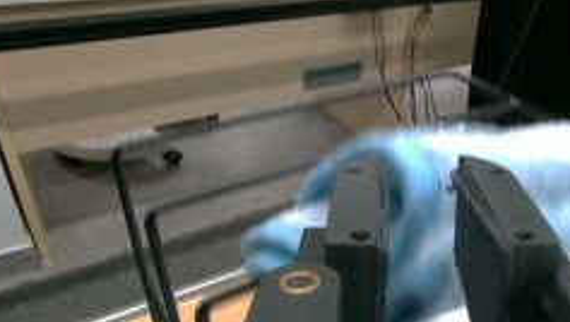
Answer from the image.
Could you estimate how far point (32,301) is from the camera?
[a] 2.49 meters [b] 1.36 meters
b
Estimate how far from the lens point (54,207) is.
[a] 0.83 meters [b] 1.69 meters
b
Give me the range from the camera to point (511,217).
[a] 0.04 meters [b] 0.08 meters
b
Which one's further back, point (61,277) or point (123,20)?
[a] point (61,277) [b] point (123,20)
a
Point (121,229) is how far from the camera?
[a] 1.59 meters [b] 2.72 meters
a
